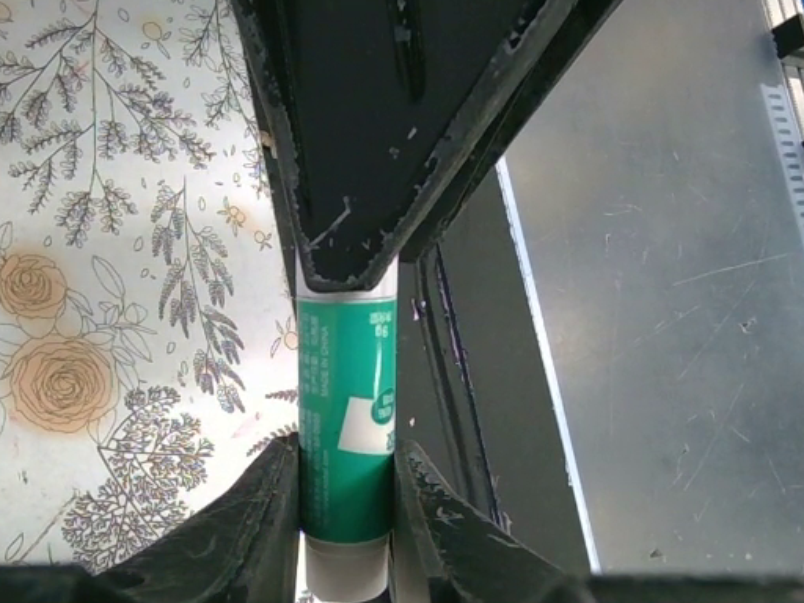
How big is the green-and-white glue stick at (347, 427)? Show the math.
Actual size: about 6.1 cm
Edge pixels: (347, 292), (347, 602)
Apparent size = 602 - 292 = 310 px
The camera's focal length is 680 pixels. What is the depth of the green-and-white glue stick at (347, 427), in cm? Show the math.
Distance from the camera = focal length * actual size / apparent size = 680 * 6.1 / 310 = 13.4 cm
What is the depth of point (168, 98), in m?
0.315
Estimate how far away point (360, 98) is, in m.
0.103
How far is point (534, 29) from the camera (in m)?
0.092
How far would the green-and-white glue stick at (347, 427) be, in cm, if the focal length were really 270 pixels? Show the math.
Distance from the camera = focal length * actual size / apparent size = 270 * 6.1 / 310 = 5.3 cm
